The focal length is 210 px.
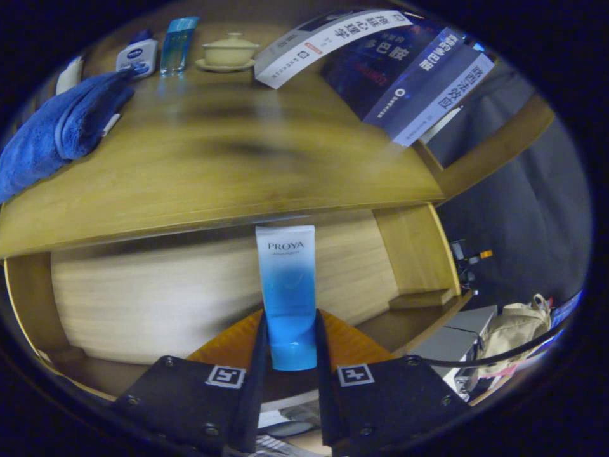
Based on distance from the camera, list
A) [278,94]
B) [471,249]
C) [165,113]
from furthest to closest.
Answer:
[471,249]
[278,94]
[165,113]

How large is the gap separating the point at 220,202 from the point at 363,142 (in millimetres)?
169

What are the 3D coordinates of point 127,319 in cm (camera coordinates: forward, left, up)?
(14.4, 19.6, -11.4)

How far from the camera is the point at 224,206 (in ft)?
0.395

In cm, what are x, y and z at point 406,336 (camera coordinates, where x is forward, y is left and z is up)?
(14.5, -9.2, -10.7)

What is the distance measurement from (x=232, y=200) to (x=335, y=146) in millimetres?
118

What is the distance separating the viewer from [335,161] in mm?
172

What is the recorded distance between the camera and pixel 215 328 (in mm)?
183

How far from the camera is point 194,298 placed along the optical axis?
7.36 inches

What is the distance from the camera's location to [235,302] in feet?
0.661

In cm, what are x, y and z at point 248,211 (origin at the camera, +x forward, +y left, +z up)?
(12.5, 3.4, 1.2)

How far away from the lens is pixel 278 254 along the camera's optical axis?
0.126 metres

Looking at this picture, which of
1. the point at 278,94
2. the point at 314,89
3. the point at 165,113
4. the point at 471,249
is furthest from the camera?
the point at 471,249

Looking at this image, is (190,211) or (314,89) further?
(314,89)

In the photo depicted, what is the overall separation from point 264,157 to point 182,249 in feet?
0.473

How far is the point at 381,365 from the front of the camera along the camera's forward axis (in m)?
0.063

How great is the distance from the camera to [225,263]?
21.3 centimetres

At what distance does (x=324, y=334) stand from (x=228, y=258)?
0.150 m

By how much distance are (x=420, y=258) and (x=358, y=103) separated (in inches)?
9.52

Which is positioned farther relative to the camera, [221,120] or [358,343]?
[221,120]

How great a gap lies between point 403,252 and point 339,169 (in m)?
0.171

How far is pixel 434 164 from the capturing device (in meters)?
0.220

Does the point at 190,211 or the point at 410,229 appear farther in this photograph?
the point at 410,229
